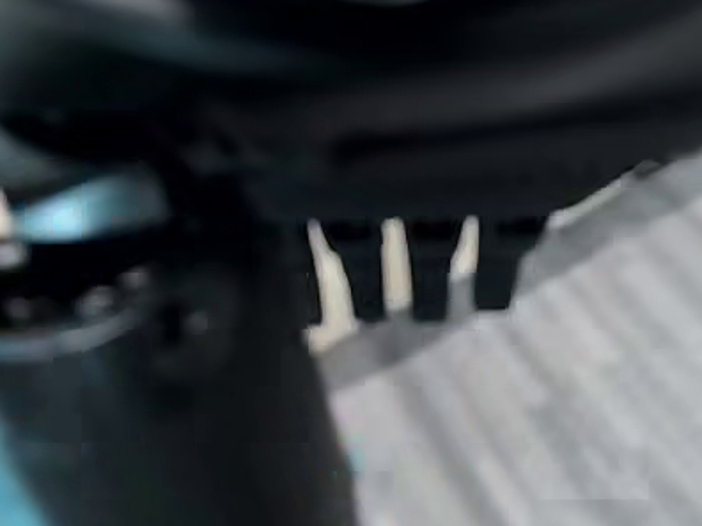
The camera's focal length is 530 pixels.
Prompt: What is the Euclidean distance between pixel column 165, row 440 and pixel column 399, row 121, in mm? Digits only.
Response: 45

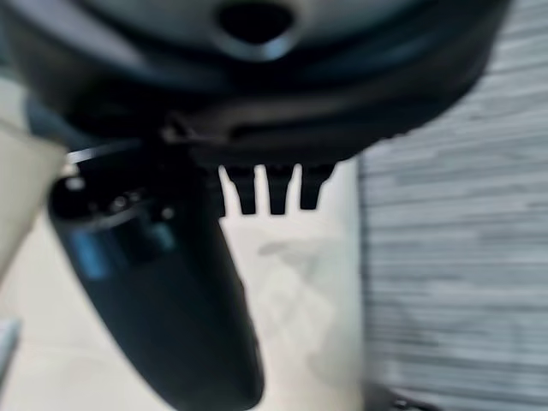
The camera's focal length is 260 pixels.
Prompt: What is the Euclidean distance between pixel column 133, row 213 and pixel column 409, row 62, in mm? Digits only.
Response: 70

